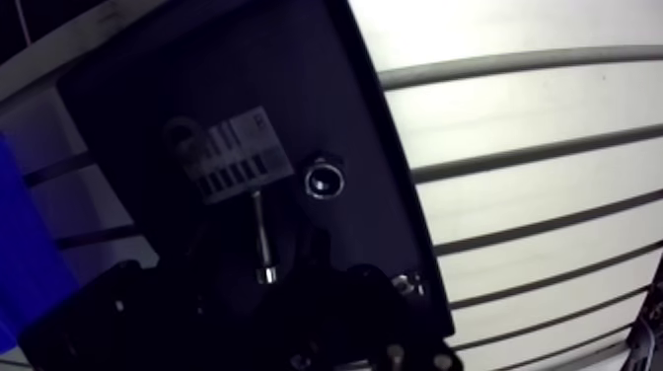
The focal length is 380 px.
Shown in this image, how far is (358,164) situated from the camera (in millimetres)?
174

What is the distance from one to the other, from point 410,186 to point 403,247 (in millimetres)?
47

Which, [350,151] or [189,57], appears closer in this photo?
[189,57]

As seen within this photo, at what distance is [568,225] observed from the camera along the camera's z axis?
202mm

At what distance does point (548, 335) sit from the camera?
0.832 feet

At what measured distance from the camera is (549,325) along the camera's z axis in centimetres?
24.9

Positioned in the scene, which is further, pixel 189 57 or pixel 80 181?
pixel 80 181

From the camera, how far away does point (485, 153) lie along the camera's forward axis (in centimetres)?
17.7

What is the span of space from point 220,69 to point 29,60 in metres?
0.119

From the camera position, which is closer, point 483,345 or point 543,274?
point 543,274

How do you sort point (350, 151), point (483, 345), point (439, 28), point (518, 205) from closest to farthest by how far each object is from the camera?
point (439, 28), point (350, 151), point (518, 205), point (483, 345)

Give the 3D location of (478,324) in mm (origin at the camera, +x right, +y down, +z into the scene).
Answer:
(107, 91, 241)

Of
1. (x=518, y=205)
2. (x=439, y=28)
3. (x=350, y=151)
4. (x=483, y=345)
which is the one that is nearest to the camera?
(x=439, y=28)

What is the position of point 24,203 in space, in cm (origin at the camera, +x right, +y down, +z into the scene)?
(-19.4, 0.5, 18.5)

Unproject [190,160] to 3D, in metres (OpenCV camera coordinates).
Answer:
(-0.066, -0.017, 0.173)

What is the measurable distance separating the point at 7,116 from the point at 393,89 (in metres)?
0.225

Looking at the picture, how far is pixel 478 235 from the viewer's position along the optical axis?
0.206 meters

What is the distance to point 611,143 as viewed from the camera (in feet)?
0.573

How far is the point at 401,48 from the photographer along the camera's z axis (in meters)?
0.153

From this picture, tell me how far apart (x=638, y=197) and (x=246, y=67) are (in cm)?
25.8

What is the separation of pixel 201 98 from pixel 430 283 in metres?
0.155

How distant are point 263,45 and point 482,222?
0.146m

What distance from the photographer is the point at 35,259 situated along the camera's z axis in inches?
7.38
